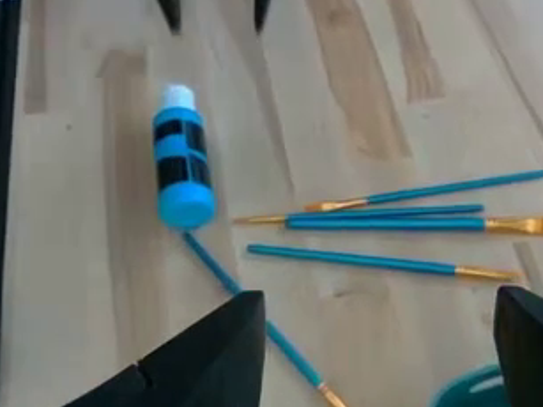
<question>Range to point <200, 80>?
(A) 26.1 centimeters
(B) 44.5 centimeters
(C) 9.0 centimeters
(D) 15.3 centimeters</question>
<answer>B</answer>
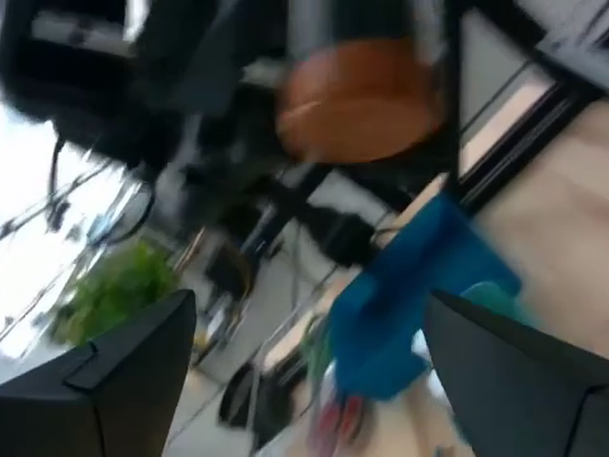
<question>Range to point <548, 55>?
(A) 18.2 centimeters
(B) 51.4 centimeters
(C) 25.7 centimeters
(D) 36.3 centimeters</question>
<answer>B</answer>
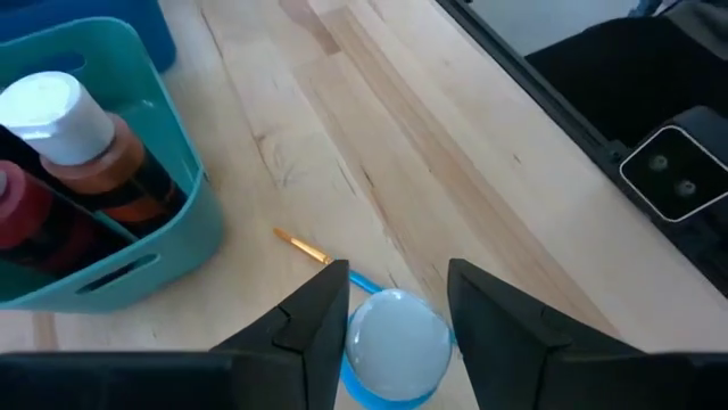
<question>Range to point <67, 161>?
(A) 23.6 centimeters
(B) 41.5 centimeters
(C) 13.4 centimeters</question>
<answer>C</answer>
